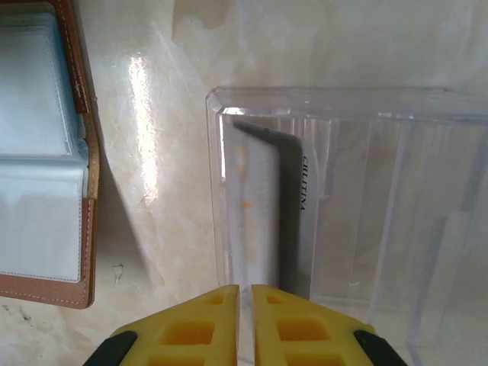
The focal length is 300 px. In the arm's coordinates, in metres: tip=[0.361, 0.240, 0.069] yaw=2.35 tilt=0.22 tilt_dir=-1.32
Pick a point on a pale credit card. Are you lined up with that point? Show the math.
Pale credit card: at (259, 207)
Going straight down, the gripper lands at: (254, 268)
Error right in the picture ≈ 0.001 m
Error up in the picture ≈ 0.023 m
Picture right, in the arm's axes = (cos(yaw), sin(yaw)) = (cos(2.35), sin(2.35)) = (-0.703, 0.711)
Picture up, in the arm's axes = (-sin(yaw), cos(yaw)) = (-0.711, -0.703)
Move = error right · picture right + error up · picture up = 0.001 · (-0.703, 0.711) + 0.023 · (-0.711, -0.703) = (-0.017, -0.015) m
Target = tip + move = (0.361, 0.240) + (-0.017, -0.015) = (0.344, 0.225) m
Distance to move = √((-0.017)² + (-0.015)²) = 0.023 m
Lined up (within 0.02 m)? 0.023 ≥ 0.02, so no
